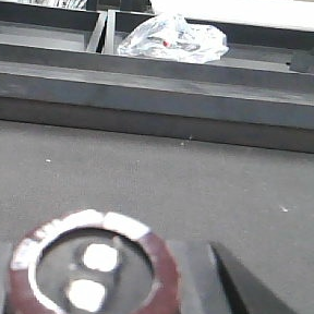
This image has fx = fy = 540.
The image puts the surface at (151, 88) at a depth of 78 centimetres.
Along the camera's viewing axis, the crumpled plastic bag located at (174, 38) is 149 centimetres out.
From the lens, the surface at (252, 198) is about 70 centimetres away.
